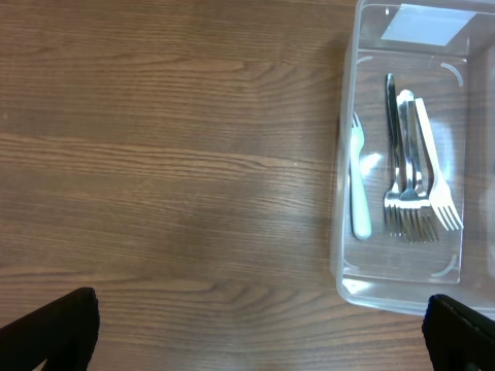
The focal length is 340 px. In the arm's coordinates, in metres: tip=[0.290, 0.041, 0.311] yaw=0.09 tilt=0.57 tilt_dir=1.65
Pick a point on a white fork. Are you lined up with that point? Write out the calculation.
White fork: pixel (439, 195)
Where the gripper would land: (261, 242)
Gap right in the picture: about 0.217 m
Gap up in the picture: about 0.060 m
Picture right, in the arm's axes = (cos(yaw), sin(yaw)) = (cos(0.09), sin(0.09)) = (0.996, 0.090)
Picture up, in the arm's axes = (-sin(yaw), cos(yaw)) = (-0.090, 0.996)
Move = gap right * picture right + gap up * picture up = 0.217 * (0.996, 0.090) + 0.060 * (-0.090, 0.996) = (0.211, 0.079) m
New position = tip + move = (0.290, 0.041) + (0.211, 0.079) = (0.501, 0.120) m
Length of the move = sqrt(0.211^2 + 0.079^2) = 0.225 m
Lined up (within 0.02 m)? 0.225 >= 0.02, so no
